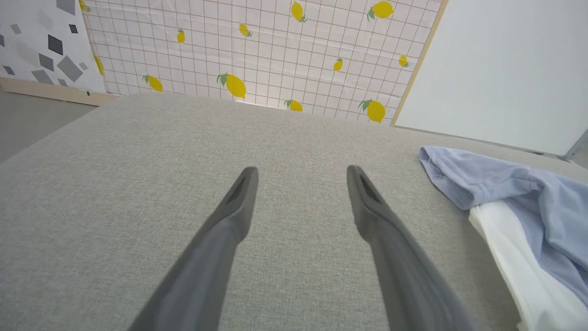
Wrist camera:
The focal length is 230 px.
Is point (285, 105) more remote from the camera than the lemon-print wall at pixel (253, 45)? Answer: Yes
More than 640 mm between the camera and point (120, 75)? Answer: Yes
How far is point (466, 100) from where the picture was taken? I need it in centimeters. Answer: 105.1
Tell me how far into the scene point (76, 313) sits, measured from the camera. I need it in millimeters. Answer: 137
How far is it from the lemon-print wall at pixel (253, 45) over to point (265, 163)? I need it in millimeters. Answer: 686
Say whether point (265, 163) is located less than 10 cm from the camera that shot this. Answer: No
